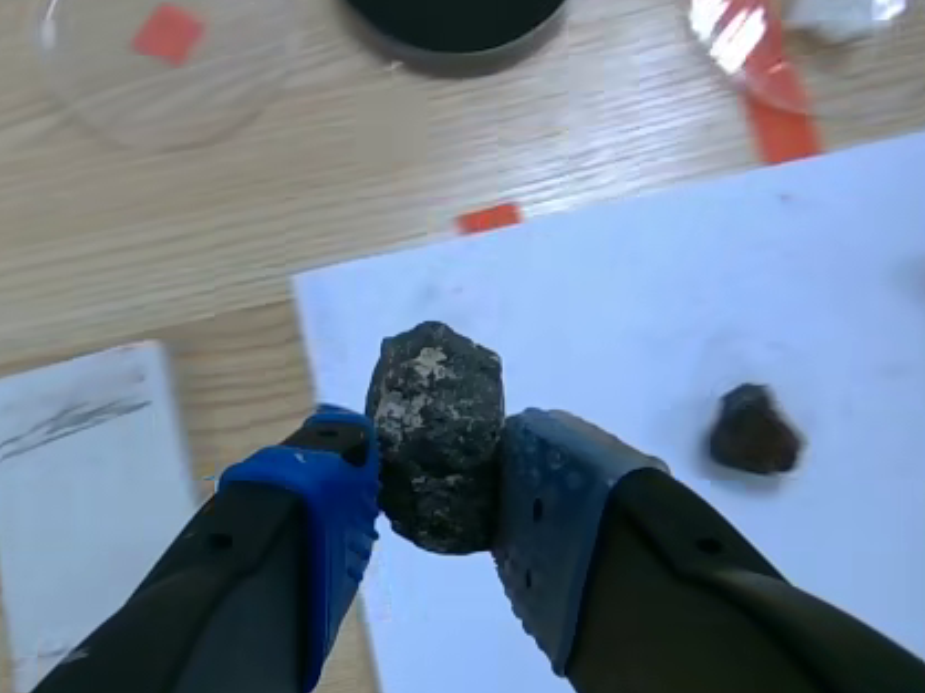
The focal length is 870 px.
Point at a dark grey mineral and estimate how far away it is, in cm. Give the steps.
Location: (437, 384)
Edges: (434, 322), (434, 550)
Size in the image = 550 - 322 = 228 px
Real size ≈ 3.8 cm
Distance from the camera = focal length * real size / size in the image = 870 * 3.8 / 228 = 14.5 cm
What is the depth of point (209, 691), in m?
0.090
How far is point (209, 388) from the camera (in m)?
0.275
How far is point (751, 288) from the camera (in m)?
0.272
